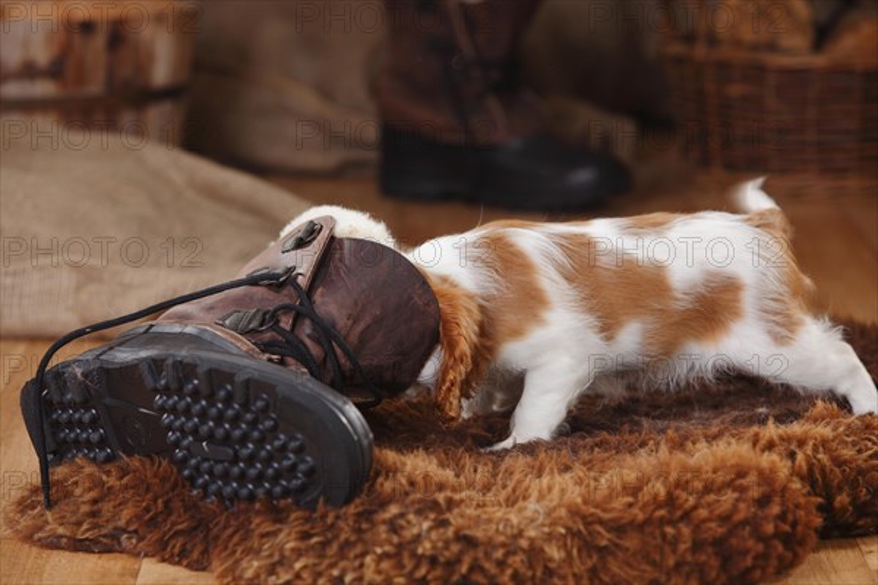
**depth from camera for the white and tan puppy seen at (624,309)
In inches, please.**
approx. 64.3 inches

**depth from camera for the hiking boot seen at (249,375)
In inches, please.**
approx. 56.1 inches

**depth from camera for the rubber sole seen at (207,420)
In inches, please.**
approx. 57.1 inches

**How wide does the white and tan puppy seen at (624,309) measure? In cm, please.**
approx. 13.6 centimeters

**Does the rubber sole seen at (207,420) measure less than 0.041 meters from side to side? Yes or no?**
no

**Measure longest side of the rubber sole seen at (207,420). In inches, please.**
approx. 9.9 inches

